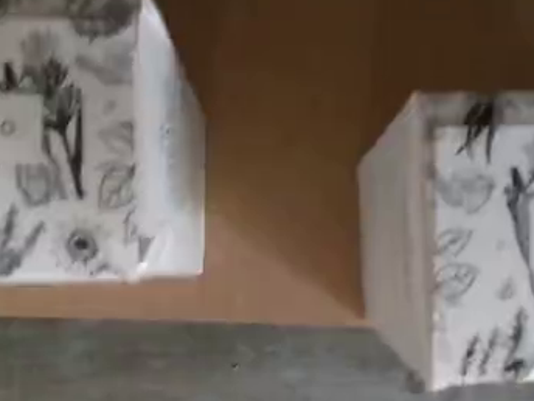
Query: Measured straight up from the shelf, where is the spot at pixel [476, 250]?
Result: 18.7 centimetres
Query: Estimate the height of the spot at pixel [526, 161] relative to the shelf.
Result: 18.7 centimetres
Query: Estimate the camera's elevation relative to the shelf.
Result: 38.2 centimetres
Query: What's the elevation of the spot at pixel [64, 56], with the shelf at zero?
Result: 18.7 centimetres
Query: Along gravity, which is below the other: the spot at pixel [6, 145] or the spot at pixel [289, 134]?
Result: the spot at pixel [289, 134]
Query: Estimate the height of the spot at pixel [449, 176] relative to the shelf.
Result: 18.7 centimetres
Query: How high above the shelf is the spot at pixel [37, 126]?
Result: 18.6 centimetres
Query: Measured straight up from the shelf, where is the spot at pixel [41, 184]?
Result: 18.5 centimetres
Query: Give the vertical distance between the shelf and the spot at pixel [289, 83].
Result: 0.0 centimetres
